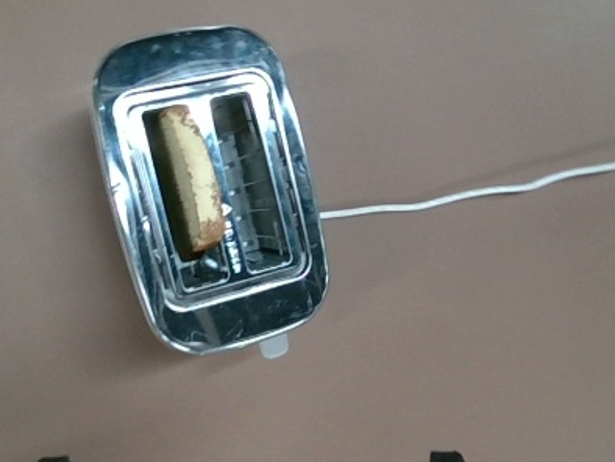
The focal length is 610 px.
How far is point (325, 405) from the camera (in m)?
0.686
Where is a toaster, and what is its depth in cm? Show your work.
Pixel: (197, 124)
Edges: (173, 33), (246, 344)
Span in pixels = √((246 − 173)² + (344 − 33)²) = 319 px
Actual span ≈ 24.4 cm
Distance = focal length × actual span / span in pixels = 610 × 24.4 / 319 = 46.7 cm
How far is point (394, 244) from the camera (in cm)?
70.1
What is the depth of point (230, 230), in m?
0.466
